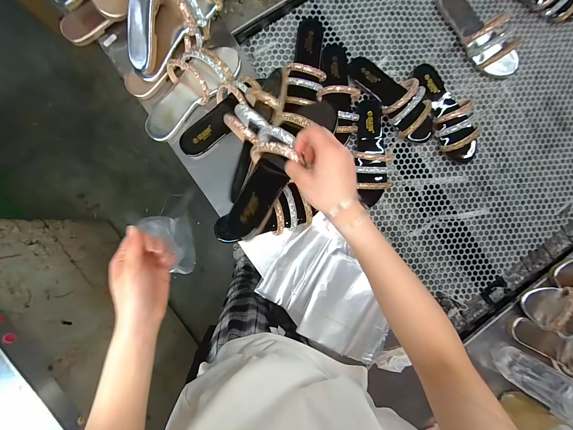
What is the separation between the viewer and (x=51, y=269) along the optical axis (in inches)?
30.64

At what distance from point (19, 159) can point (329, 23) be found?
148.9cm

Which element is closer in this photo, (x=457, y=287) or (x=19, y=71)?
(x=457, y=287)

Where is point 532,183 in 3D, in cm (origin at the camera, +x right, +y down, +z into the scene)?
(61.0, -7.7, 63.1)

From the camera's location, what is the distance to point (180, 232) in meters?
0.446

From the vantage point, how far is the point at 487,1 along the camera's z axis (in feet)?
2.068

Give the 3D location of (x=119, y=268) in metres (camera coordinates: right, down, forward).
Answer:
(-0.198, 0.063, 0.303)

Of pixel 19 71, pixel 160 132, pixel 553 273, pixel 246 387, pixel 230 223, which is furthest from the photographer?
pixel 19 71

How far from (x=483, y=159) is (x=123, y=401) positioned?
2.690 ft

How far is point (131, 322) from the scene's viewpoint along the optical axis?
29.1cm

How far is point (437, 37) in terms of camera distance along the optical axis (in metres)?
0.616

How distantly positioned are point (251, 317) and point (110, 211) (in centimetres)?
100.7

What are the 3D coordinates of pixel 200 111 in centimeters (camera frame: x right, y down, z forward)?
(-18.5, -22.3, 55.1)

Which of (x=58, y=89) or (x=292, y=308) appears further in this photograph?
(x=58, y=89)

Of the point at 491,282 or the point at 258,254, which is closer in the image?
the point at 258,254

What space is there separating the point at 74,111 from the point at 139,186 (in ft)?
1.667

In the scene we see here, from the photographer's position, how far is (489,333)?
58.9 cm

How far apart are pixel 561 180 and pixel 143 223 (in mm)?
945

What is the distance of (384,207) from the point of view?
0.607 m

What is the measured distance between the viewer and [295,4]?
0.589 metres

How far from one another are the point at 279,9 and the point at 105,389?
754 millimetres

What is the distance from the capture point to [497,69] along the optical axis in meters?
0.620

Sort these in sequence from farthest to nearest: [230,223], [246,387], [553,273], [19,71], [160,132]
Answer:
[19,71]
[553,273]
[160,132]
[230,223]
[246,387]
